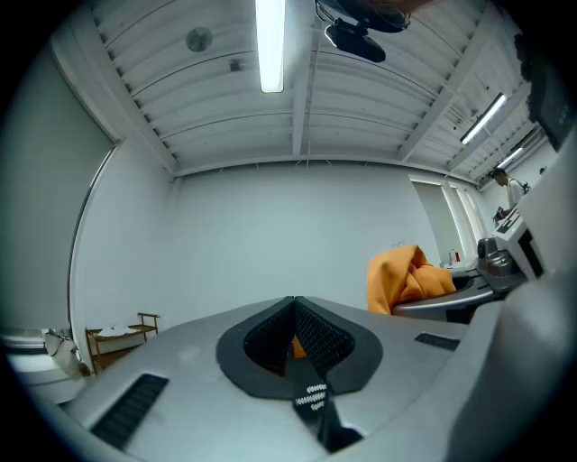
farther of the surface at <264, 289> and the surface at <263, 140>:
The surface at <263, 140>
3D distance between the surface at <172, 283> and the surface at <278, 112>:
2.39 m
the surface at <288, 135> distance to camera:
1.60 m
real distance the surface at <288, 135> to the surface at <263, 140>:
0.33 m
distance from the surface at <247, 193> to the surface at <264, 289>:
1.20 m
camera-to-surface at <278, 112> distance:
1.28 m
